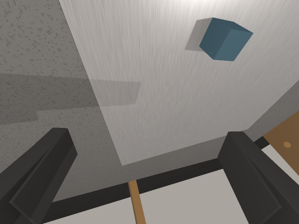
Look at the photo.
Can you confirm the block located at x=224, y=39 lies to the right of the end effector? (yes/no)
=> Yes
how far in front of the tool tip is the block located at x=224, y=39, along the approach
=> 3.7cm
